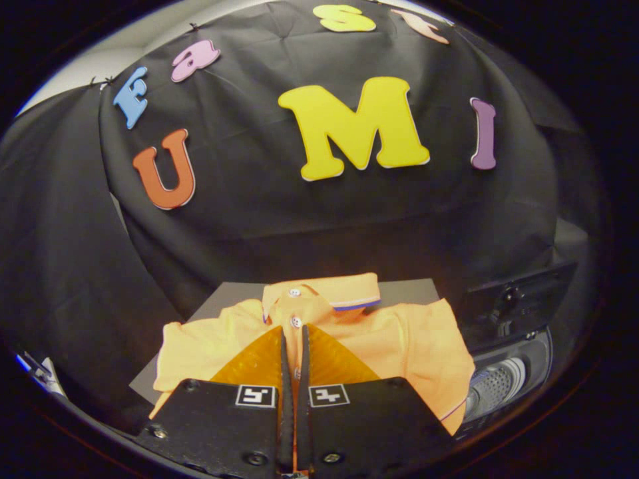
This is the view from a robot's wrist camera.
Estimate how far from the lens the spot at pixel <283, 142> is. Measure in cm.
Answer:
50.3cm.
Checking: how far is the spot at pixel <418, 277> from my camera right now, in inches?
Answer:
26.3in.
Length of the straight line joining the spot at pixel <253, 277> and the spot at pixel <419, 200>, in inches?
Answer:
23.4in.
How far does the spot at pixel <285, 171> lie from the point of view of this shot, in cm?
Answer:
54.3cm.
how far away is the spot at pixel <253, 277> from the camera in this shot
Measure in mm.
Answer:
701mm.
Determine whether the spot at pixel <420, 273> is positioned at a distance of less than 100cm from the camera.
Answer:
Yes.
